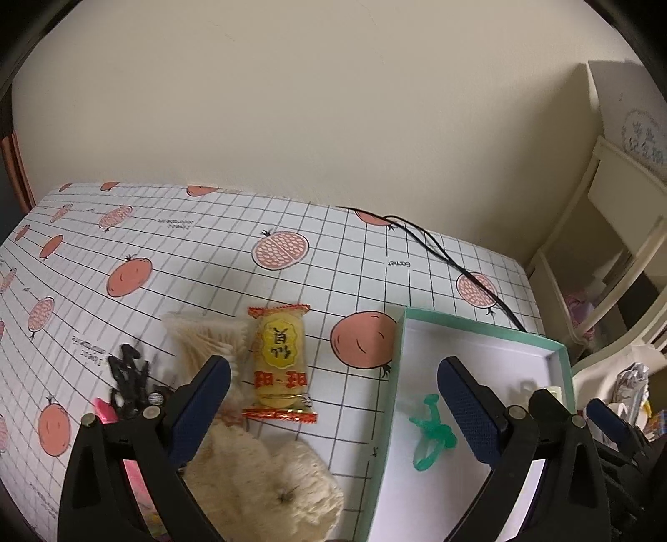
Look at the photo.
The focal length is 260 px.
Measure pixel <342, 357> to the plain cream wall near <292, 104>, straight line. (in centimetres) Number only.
36.6

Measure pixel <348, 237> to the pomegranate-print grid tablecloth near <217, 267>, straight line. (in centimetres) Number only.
16.8

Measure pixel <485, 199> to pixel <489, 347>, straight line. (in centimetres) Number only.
26.9

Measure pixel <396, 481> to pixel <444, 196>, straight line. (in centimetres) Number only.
40.9

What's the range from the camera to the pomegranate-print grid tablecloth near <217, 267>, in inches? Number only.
10.7

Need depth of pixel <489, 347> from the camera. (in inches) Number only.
9.4

